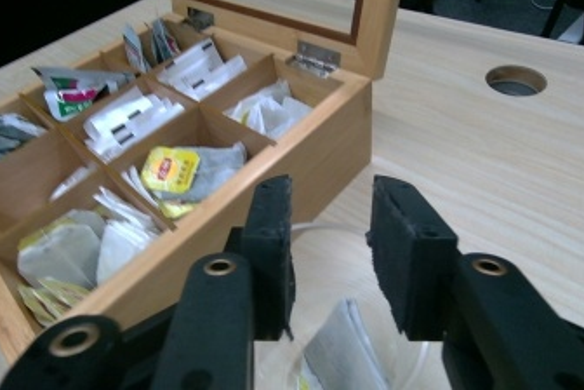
Operator: Name the side of the lid where the yellow packet located at (172, 162) is, right or left.
Robot: left
Operator: When the yellow packet located at (172, 162) is pulled away from the lid, which side of the yellow packet located at (172, 162) goes last, right or left?
Robot: right
Operator: If you index the photo as a matrix with rows counted from the top, does the yellow packet located at (172, 162) sit in a later row than the lid?
Robot: yes
